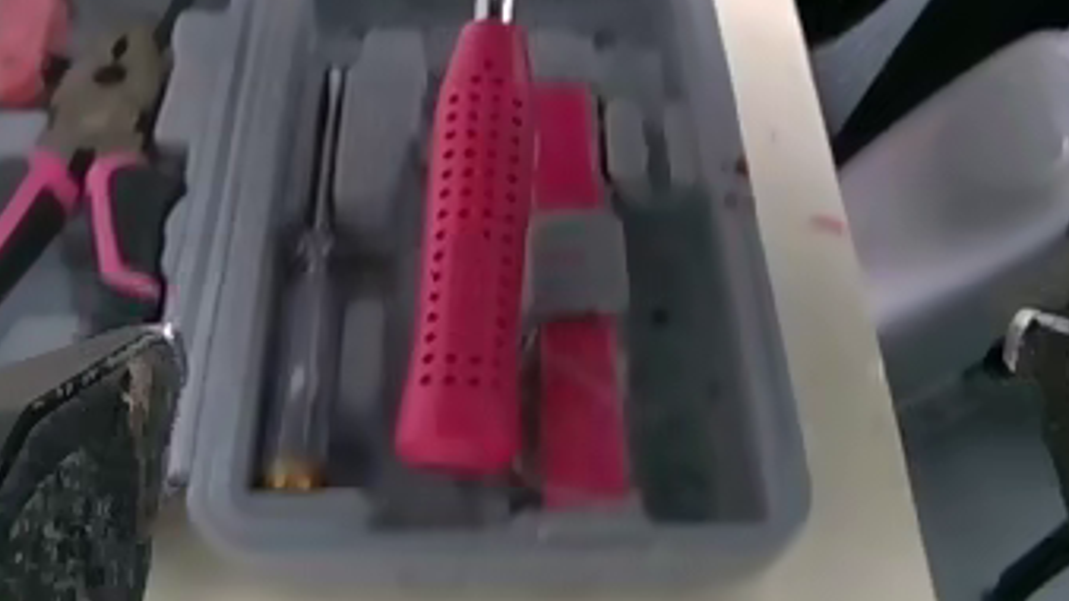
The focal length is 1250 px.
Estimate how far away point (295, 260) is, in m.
0.284
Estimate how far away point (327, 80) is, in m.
0.324
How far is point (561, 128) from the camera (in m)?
0.301
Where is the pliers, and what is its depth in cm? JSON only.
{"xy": [93, 169], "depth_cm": 28.9}
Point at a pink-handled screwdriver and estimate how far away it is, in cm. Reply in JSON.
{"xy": [460, 406], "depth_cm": 22.7}
